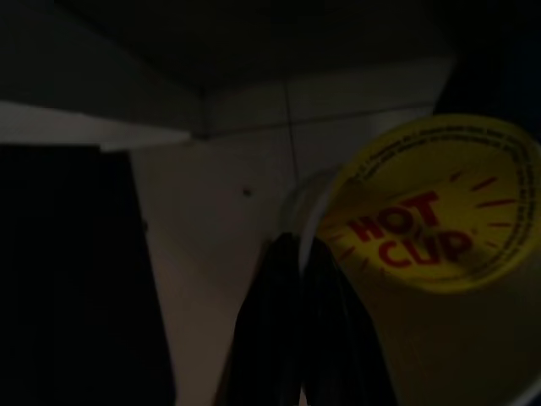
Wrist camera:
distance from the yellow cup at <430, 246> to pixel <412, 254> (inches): 0.3
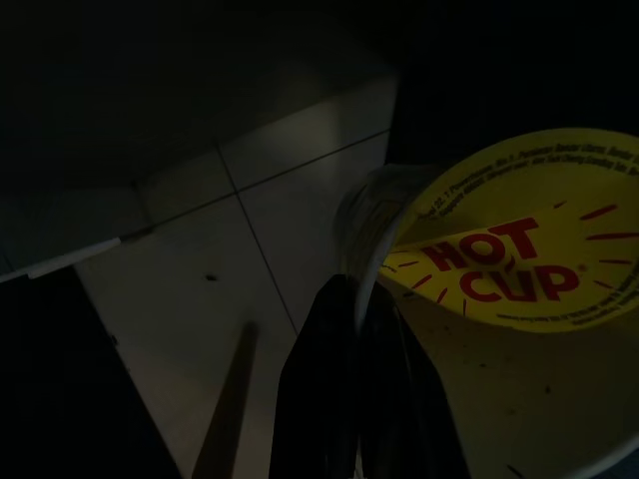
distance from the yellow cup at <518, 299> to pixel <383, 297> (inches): 2.9
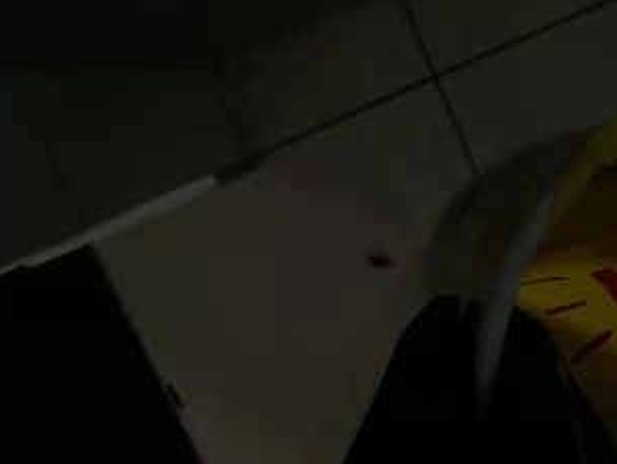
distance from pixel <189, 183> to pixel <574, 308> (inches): 16.6
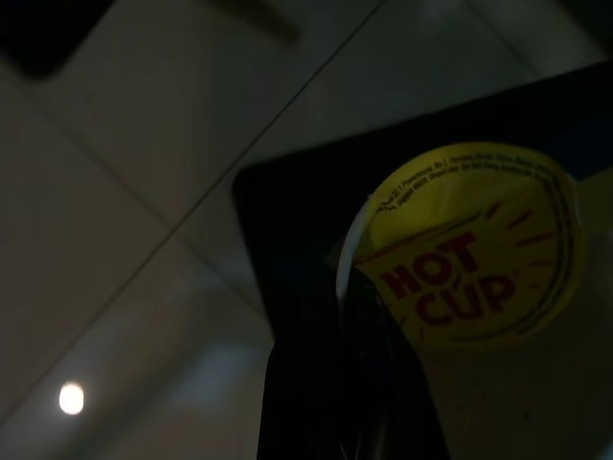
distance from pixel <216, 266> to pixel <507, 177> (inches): 21.9
